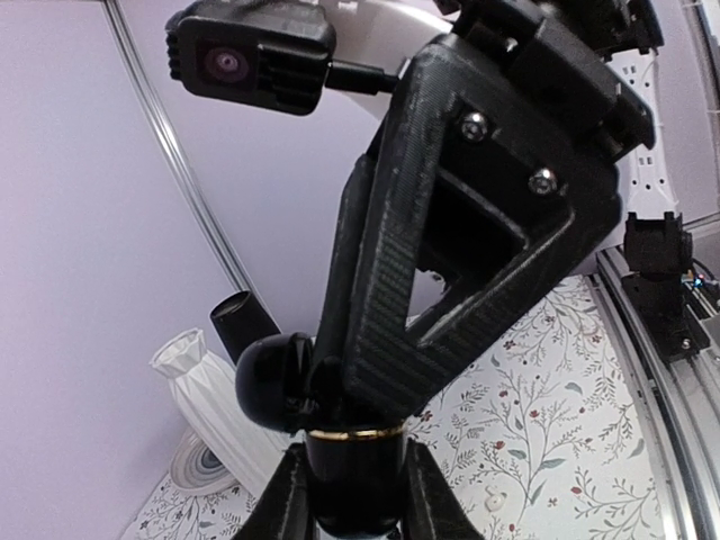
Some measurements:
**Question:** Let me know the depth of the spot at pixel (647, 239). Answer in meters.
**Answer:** 0.353 meters, roughly.

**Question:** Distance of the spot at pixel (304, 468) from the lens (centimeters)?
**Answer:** Around 7.4 centimeters.

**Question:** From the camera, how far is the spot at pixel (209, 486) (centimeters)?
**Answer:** Somewhere near 46.2 centimeters.

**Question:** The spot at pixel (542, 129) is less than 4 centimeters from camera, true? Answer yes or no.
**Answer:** No

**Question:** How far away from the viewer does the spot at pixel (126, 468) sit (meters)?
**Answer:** Close to 0.494 meters.

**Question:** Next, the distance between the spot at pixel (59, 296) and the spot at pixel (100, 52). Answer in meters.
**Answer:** roughly 0.534 meters

